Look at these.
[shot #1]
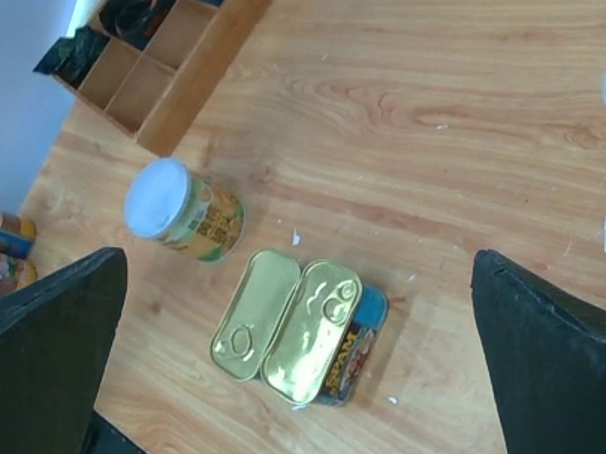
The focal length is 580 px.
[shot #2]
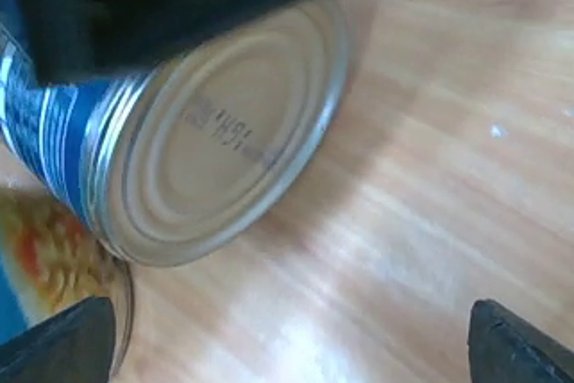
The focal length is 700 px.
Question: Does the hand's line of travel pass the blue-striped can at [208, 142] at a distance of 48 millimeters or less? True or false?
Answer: true

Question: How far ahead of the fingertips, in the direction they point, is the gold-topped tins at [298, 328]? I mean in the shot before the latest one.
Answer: 115 millimeters in the pointing direction.

